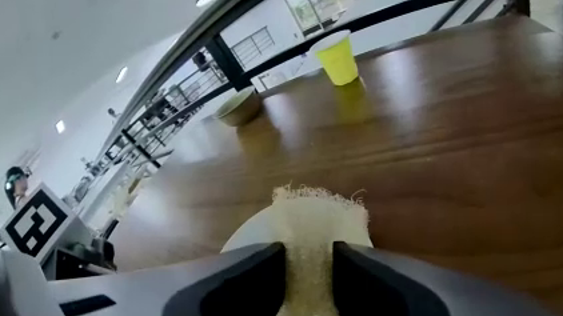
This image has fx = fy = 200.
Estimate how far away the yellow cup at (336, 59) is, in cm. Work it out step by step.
True span ≈ 5.5 cm
Opposite edges: (320, 65), (352, 55)
Span in pixels = √((352 - 320)² + (65 - 55)²) = 34 px
Depth = focal length × true span / span in pixels = 200 × 5.5 / 34 = 32.4 cm
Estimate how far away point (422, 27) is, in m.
1.58
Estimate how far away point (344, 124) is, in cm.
26.2
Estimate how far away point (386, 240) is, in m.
0.13
